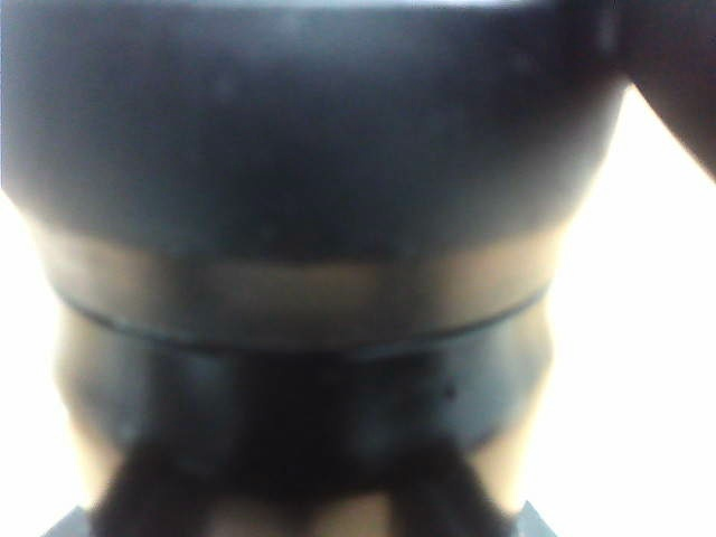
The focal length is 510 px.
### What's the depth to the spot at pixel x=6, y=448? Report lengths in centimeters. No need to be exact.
~33 centimeters.

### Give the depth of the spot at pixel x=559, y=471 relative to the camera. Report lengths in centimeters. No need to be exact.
~42 centimeters.

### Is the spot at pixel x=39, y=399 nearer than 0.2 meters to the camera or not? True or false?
False.

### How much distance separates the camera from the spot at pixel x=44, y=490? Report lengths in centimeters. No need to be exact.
~32 centimeters.

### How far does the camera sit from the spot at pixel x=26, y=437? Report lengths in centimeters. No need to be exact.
~34 centimeters.

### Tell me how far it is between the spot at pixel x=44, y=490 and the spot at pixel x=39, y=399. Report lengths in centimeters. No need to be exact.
~8 centimeters.

